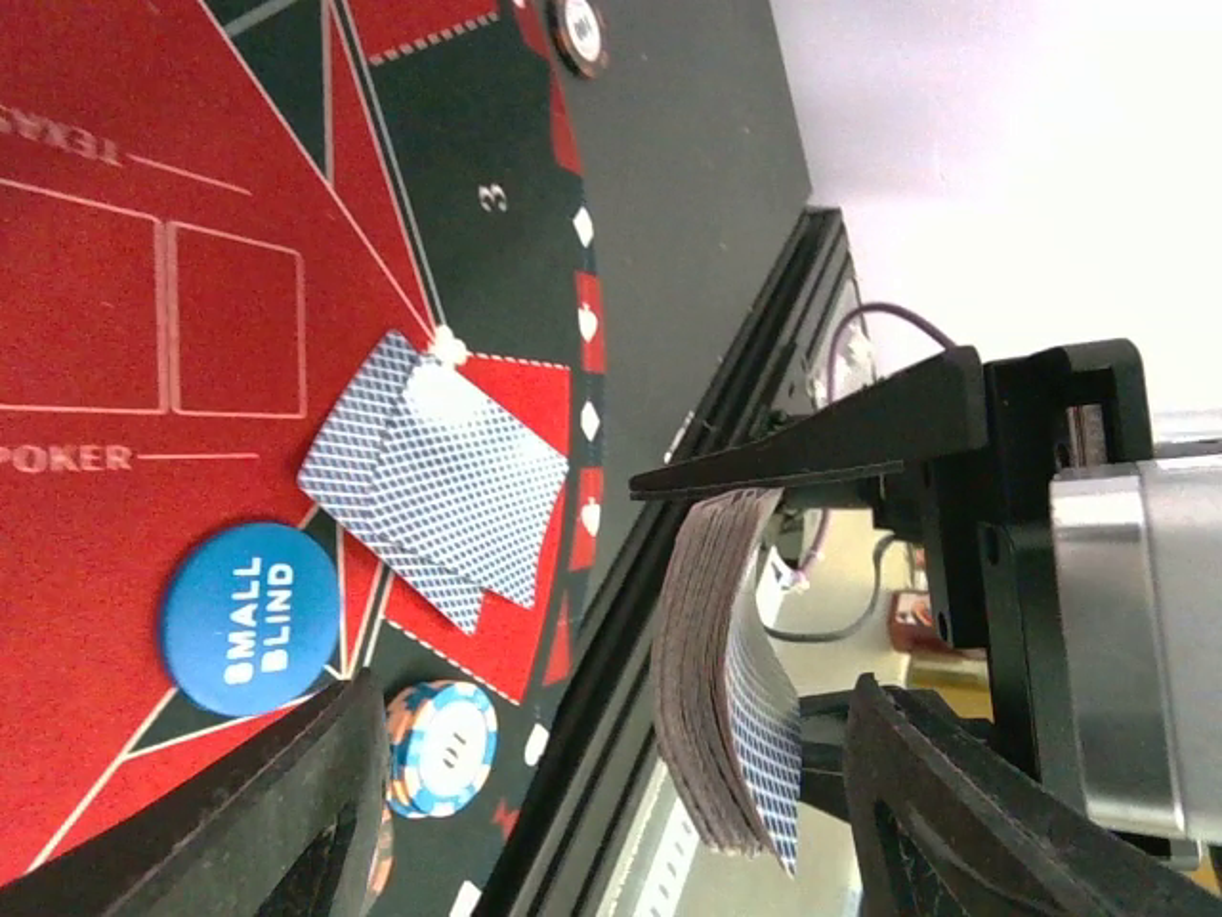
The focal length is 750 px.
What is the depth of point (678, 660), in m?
0.12
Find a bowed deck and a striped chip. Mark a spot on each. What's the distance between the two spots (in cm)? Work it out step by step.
Bowed deck: pixel (726, 669), depth ≈ 12.1 cm
Striped chip: pixel (440, 746), depth ≈ 22.8 cm
Gap in the image plane ≈ 8.9 cm
Depth gap = 22.8 - 12.1 = 10.7 cm
Straight-line distance = sqrt(gap in the image plane^2 + depth gap^2) = sqrt(8.9^2 + 10.7^2) = 13.9 cm
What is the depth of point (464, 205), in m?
0.26
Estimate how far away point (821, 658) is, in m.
0.61
